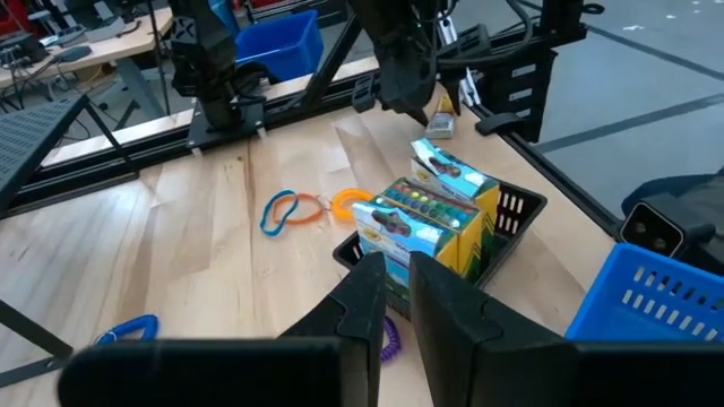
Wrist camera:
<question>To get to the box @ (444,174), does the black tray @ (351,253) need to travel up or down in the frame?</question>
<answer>up</answer>
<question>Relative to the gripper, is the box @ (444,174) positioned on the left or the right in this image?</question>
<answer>right</answer>
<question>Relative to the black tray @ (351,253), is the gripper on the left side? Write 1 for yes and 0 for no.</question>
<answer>0</answer>
